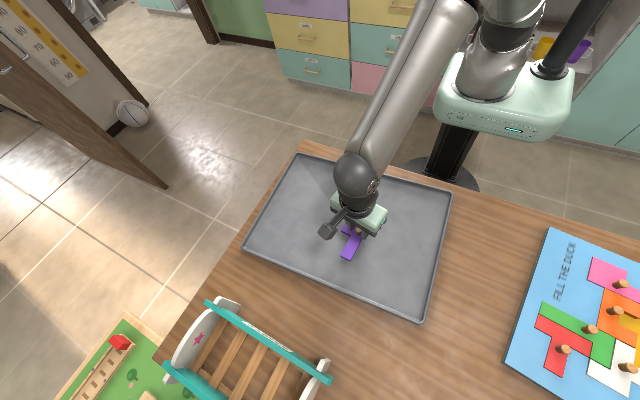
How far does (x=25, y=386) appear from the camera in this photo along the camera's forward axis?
1.298 m

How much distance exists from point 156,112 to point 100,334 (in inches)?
70.26

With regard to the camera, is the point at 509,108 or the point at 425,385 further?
the point at 509,108

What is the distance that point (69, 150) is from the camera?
220.0 cm

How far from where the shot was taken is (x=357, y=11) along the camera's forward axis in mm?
1471

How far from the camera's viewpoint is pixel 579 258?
52.7cm

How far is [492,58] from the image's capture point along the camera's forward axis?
2.109 feet

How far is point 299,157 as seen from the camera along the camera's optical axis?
78.3cm

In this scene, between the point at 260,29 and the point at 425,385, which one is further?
the point at 260,29

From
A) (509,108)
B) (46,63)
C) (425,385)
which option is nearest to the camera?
(425,385)

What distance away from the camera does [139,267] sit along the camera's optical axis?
60.98 inches

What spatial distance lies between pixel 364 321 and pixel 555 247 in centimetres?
43.1

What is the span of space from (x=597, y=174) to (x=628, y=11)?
787 millimetres

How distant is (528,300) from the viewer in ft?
1.645

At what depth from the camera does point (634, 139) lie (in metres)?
1.344

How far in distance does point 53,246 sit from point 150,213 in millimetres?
661

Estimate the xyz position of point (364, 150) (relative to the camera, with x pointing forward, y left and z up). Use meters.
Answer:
(0.373, -0.064, 0.071)

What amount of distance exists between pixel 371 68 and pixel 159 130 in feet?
5.825

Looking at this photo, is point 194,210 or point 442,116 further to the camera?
point 194,210

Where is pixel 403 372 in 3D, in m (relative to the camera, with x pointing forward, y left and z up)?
(0.487, -0.157, -0.325)

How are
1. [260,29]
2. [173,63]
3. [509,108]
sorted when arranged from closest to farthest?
1. [509,108]
2. [260,29]
3. [173,63]

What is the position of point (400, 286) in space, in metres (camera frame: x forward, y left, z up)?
(0.560, -0.174, -0.187)

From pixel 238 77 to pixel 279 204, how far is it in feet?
7.067
